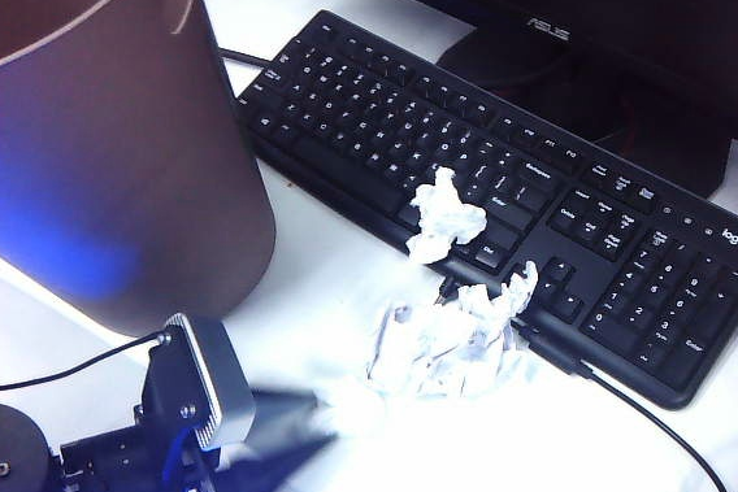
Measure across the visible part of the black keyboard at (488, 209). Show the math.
Physical size ≈ 44.5 cm
Edges: (249, 89), (734, 332)
Size in pixels = √((734 − 249)² + (332 − 89)²) = 542 px
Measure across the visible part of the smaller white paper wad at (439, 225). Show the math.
Physical size ≈ 4.9 cm
Edges: (415, 195), (454, 243)
Size in pixels = √((454 − 415)² + (243 − 195)²) = 62 px
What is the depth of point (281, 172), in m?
0.517
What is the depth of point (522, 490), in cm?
38.8
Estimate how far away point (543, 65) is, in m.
0.470
